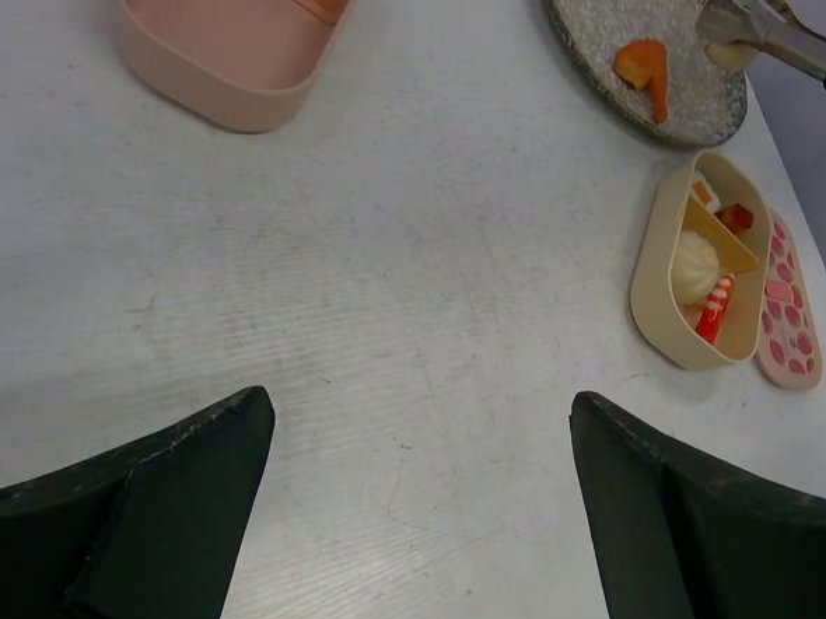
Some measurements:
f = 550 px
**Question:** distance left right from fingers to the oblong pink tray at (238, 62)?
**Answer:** About 0.111 m to the left.

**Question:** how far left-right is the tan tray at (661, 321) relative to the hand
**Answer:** 0.166 m to the right.

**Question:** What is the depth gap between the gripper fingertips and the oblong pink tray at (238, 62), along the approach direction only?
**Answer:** About 0.241 m.

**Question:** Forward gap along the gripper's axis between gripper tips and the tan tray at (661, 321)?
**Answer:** Roughly 0.182 m ahead of the tips.

